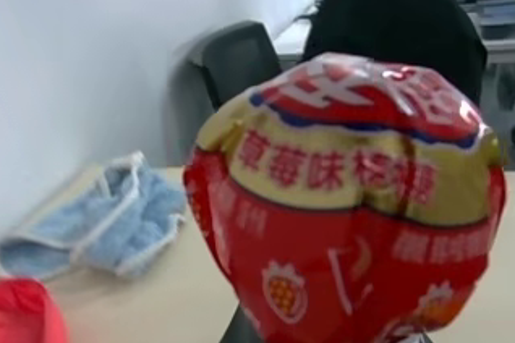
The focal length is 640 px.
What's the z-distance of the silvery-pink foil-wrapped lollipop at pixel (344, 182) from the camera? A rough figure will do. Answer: about 6 cm
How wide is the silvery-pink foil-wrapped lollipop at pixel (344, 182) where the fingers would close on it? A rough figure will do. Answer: about 3 cm
